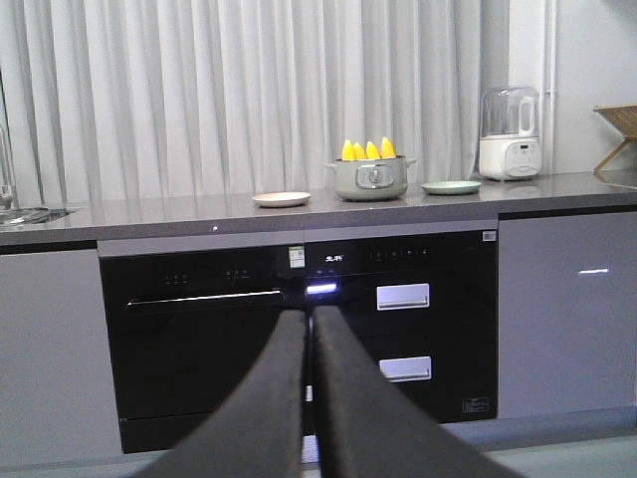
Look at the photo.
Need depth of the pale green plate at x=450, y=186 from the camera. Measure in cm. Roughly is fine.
roughly 165 centimetres
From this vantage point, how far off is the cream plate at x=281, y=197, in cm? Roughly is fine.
roughly 170 centimetres
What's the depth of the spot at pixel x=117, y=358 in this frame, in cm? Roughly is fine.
roughly 145 centimetres
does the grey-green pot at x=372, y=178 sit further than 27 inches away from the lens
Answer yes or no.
yes
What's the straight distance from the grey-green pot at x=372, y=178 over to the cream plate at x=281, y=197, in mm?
roughly 340 millimetres
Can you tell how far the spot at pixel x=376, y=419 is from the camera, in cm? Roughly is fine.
roughly 7 centimetres
